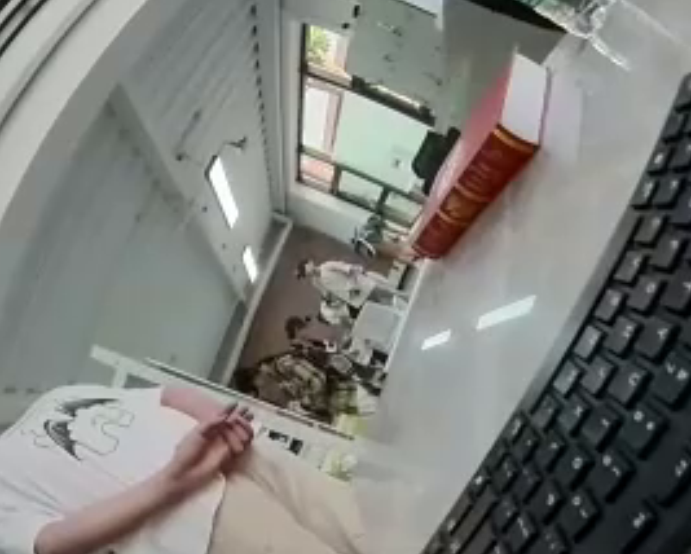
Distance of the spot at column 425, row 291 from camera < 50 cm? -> No
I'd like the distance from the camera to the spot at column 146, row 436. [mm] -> About 701 mm from the camera.
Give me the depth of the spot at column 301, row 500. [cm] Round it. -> 70 cm.
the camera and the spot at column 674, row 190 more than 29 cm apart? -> No
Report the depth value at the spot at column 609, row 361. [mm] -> Estimated at 128 mm.
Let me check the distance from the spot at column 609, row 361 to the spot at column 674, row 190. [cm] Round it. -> 7 cm
